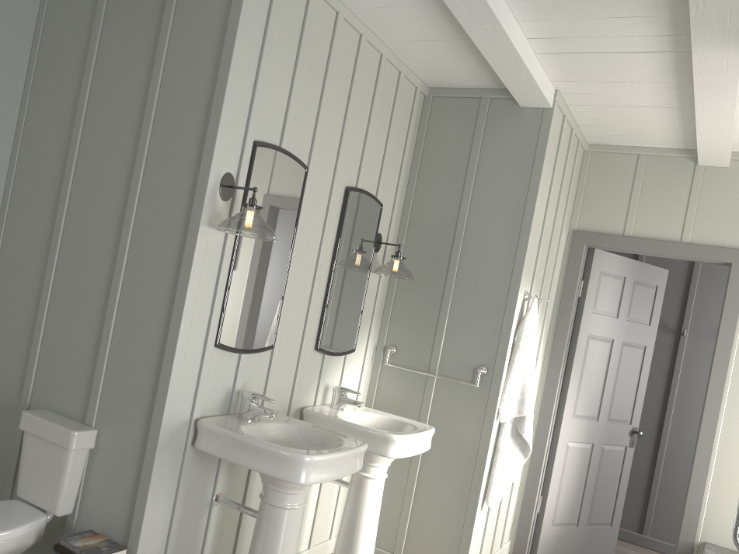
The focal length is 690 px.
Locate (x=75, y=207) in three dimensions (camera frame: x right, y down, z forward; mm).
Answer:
(-1236, -292, 2815)

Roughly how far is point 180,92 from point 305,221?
828 mm

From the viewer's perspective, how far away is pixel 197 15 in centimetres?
263

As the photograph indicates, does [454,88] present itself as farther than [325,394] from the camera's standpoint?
Yes

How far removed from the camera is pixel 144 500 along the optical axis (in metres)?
2.47

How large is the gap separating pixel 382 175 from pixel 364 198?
0.24 meters

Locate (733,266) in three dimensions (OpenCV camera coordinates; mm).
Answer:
(2152, -58, 4260)

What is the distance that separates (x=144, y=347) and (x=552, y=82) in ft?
8.20

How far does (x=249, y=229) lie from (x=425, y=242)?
69.1 inches

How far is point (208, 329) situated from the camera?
8.67ft

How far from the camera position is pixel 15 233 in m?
2.97

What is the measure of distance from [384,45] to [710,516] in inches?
129

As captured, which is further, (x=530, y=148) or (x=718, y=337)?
(x=718, y=337)

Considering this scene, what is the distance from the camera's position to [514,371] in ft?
12.4

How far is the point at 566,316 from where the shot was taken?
4629mm

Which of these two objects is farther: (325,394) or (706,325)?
(706,325)

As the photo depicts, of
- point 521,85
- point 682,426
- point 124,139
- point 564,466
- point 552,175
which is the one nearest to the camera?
point 124,139

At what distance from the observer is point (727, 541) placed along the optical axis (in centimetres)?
412

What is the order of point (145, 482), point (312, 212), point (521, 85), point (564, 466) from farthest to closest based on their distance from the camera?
point (564, 466) → point (521, 85) → point (312, 212) → point (145, 482)

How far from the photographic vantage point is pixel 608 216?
182 inches

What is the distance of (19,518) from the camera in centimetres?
245

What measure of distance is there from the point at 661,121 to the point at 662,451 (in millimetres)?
2748

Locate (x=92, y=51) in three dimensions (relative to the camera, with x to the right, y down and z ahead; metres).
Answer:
(-1.17, -0.96, 2.86)
